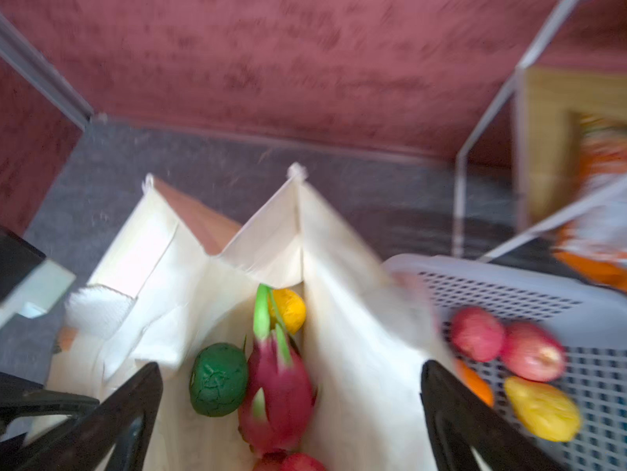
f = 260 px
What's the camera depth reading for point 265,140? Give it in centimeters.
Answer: about 51 cm
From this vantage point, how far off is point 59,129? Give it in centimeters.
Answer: about 52 cm
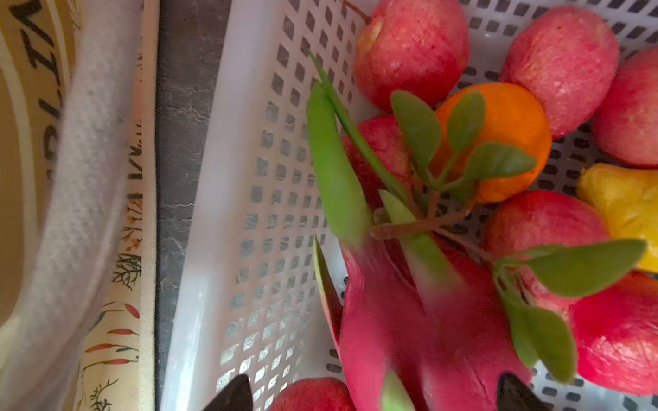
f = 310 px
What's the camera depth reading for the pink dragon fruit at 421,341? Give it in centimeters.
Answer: about 11 cm
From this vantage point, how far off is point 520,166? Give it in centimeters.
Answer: about 12 cm
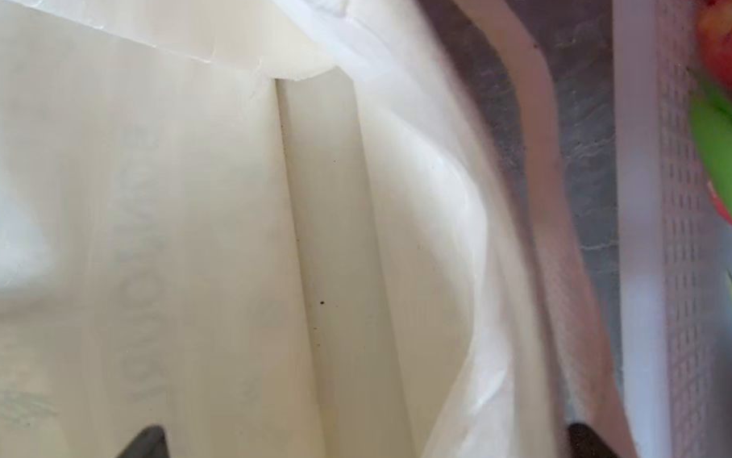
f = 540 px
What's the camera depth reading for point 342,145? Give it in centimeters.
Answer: about 33 cm
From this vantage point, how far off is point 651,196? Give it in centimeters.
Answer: about 20 cm
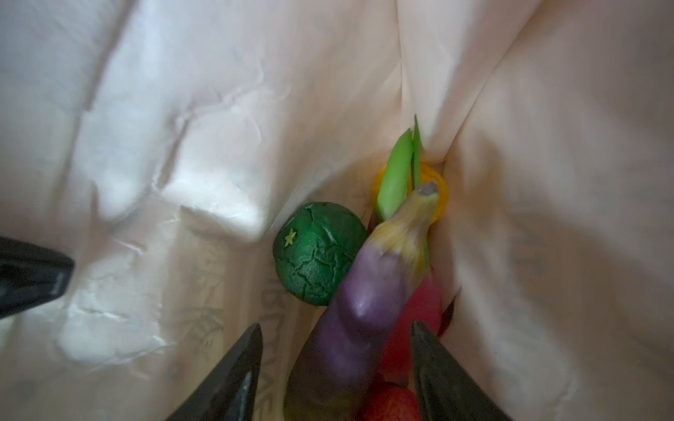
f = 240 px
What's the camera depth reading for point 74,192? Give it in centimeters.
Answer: about 8 cm
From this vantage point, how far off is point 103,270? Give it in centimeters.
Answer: about 9 cm
